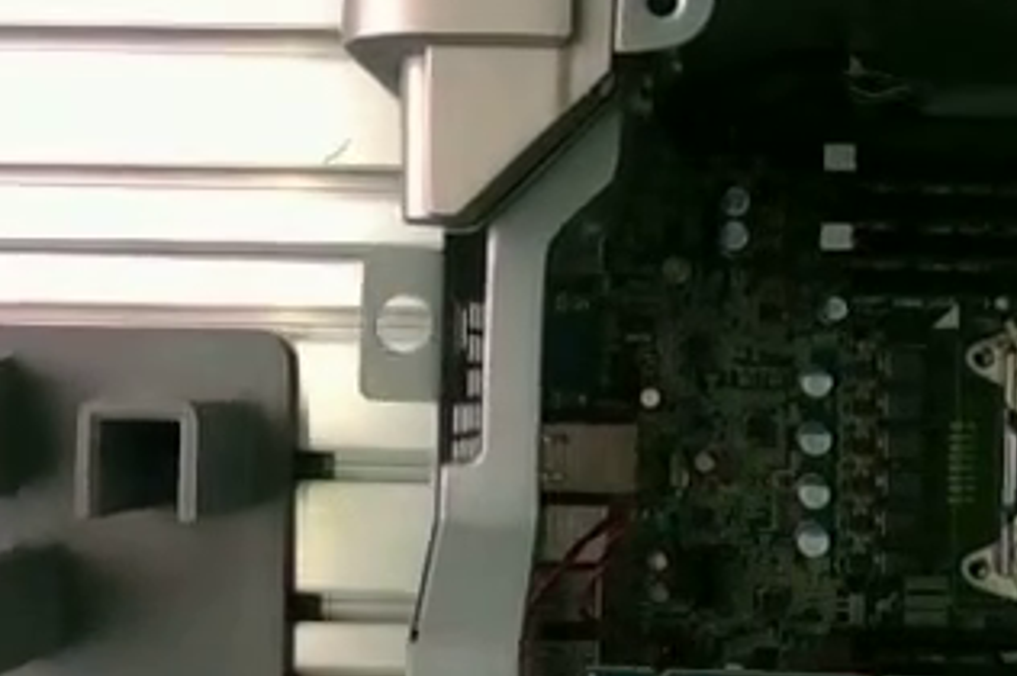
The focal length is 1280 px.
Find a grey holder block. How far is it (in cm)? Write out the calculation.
Pixel: (185, 461)
Edge pixels: (77, 459), (257, 464)
Size in the image = √((257 − 77)² + (464 − 459)²) = 180 px
Real size ≈ 4.7 cm
Depth = focal length × real size / size in the image = 1280 × 4.7 / 180 = 33.4 cm
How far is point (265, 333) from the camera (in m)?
0.356
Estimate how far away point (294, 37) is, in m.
0.360
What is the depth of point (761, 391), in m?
0.339
